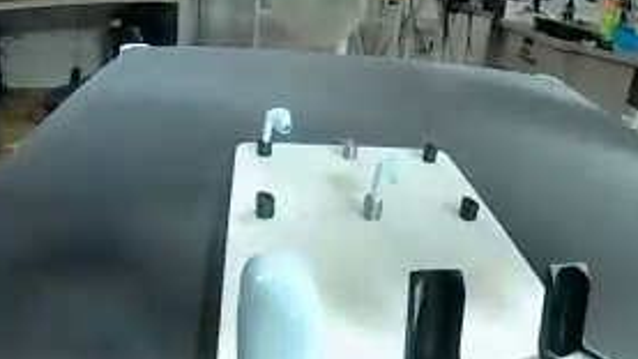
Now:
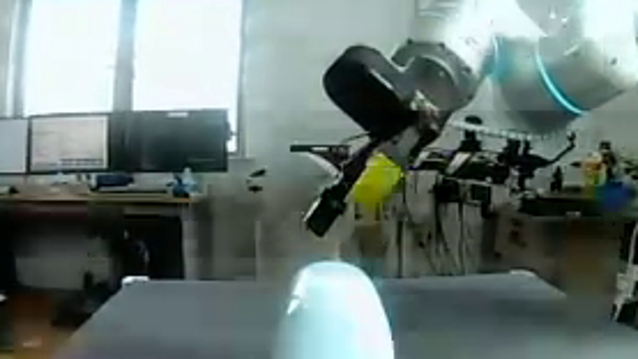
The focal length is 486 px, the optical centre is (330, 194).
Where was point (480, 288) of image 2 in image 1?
[508, 82]
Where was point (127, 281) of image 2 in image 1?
[121, 50]
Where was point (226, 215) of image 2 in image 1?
[225, 2]
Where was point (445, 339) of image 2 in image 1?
[479, 121]
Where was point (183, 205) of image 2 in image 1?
out of view
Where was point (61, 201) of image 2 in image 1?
out of view
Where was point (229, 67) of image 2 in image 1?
out of view
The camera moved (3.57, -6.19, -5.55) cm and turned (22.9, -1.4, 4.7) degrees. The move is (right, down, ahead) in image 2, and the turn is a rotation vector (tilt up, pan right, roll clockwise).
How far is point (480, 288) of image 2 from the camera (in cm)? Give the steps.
Same point in image 1: (508, 82)
Lens distortion: too large to triangulate
Depth ~ 72.5 cm
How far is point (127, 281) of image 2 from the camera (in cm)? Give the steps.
Same point in image 1: (121, 50)
Lens distortion: too large to triangulate
Depth ~ 71.6 cm
